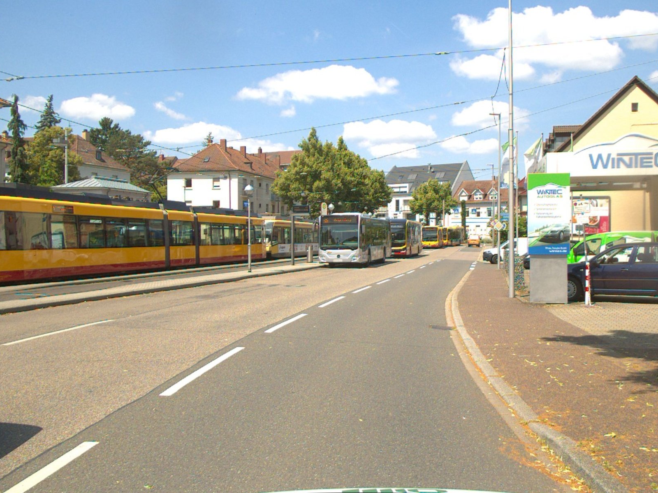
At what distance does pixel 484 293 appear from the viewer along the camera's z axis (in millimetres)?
19223

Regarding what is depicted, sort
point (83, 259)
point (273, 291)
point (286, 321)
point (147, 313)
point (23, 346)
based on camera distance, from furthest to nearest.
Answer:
1. point (83, 259)
2. point (273, 291)
3. point (147, 313)
4. point (286, 321)
5. point (23, 346)

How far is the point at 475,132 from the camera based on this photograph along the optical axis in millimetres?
31869

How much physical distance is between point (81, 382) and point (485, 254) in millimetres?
41087

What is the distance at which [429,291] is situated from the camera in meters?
21.4

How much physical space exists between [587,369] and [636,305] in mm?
8272

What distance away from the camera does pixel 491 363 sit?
8558 mm

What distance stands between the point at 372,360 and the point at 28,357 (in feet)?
14.8

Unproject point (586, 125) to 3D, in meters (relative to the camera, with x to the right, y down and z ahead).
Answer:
(19.47, -8.78, 49.41)

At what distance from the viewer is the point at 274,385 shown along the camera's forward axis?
7.26 m

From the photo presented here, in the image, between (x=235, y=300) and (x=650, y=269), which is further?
(x=235, y=300)

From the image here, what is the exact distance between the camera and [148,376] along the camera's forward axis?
307 inches

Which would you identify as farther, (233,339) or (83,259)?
(83,259)

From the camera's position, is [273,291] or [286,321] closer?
[286,321]

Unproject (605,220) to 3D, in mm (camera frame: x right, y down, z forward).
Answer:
(20820, -1853, 49215)

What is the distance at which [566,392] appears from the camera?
6648mm

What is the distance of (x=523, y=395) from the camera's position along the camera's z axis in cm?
674

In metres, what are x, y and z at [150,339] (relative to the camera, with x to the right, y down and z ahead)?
(-2.75, 1.38, 10.39)

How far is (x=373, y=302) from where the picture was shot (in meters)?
16.9

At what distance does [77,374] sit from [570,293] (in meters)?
12.7

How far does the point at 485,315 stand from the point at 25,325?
9036 millimetres

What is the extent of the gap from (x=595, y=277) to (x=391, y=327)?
6842 mm

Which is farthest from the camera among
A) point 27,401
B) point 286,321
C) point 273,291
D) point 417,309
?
point 273,291
